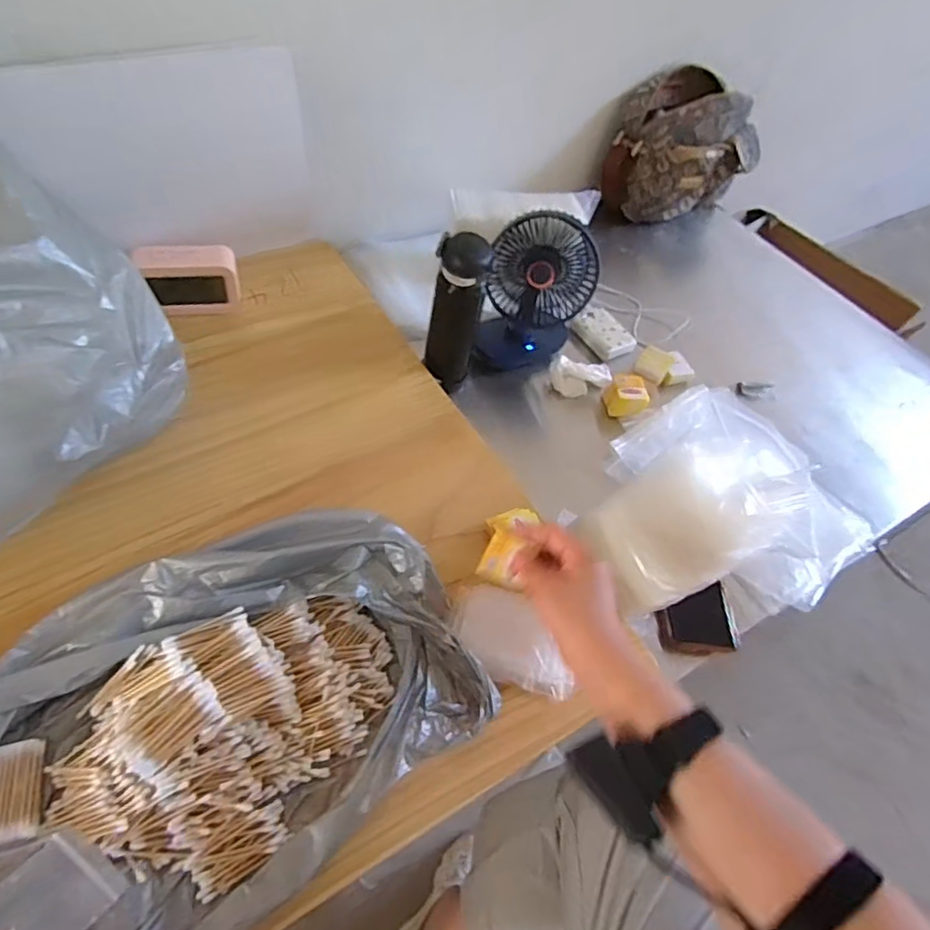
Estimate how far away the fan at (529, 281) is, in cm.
84.9
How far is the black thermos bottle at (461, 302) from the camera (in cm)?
76.5
